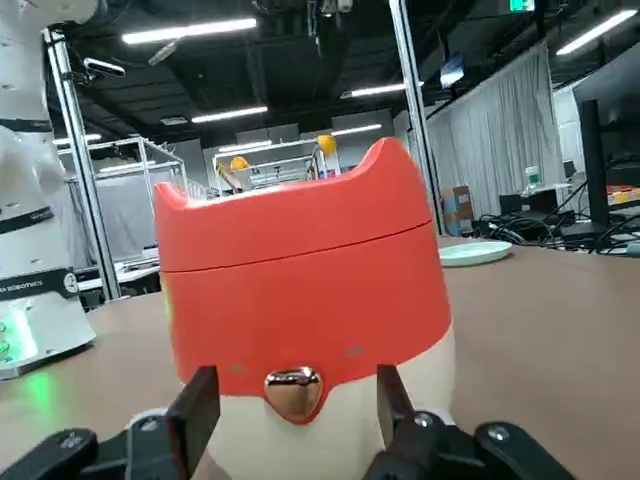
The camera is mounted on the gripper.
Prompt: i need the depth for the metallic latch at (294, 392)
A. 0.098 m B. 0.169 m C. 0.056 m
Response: B.

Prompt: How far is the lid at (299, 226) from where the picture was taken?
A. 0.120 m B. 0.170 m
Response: B.

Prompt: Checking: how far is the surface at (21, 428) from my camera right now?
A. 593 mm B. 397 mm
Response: B.

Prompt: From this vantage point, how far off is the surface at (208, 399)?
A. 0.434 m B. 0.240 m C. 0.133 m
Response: C.

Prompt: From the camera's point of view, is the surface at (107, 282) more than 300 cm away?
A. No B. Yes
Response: A.

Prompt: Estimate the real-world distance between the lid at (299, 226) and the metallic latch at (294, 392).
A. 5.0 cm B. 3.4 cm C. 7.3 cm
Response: C.

